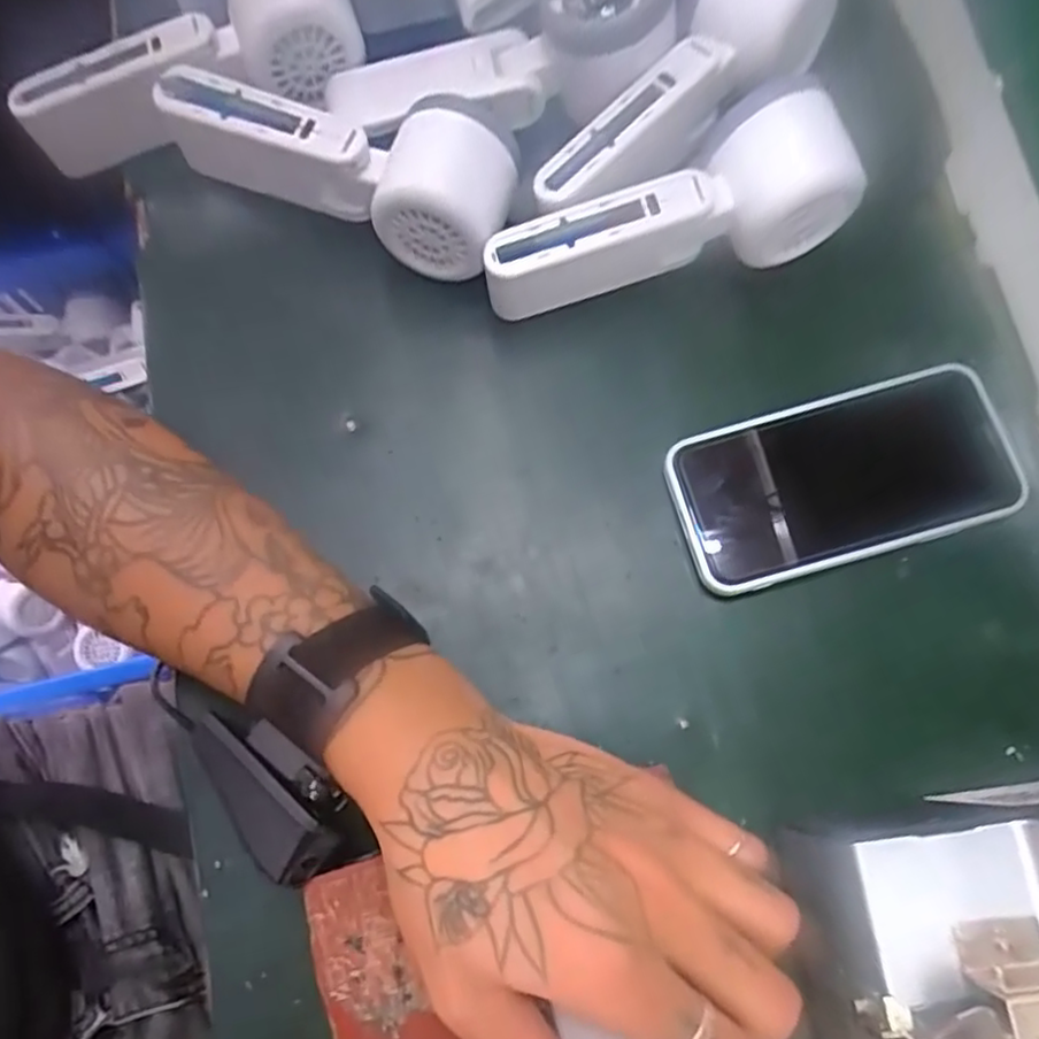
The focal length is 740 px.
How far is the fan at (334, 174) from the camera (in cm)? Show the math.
Endpoints: (166, 71), (505, 225)
Actual span ≈ 17.6 cm
Apparent span = √((505 − 166)² + (225 − 71)²) = 372 px
Distance from the camera = focal length × actual span ÷ apparent span = 740 × 17.6 ÷ 372 = 35.0 cm
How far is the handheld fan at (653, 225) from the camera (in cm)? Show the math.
Endpoints: (500, 319), (853, 143)
Actual span ≈ 17.9 cm
Apparent span = √((853 − 500)² + (319 − 143)²) = 394 px
Distance from the camera = focal length × actual span ÷ apparent span = 740 × 17.9 ÷ 394 = 33.6 cm
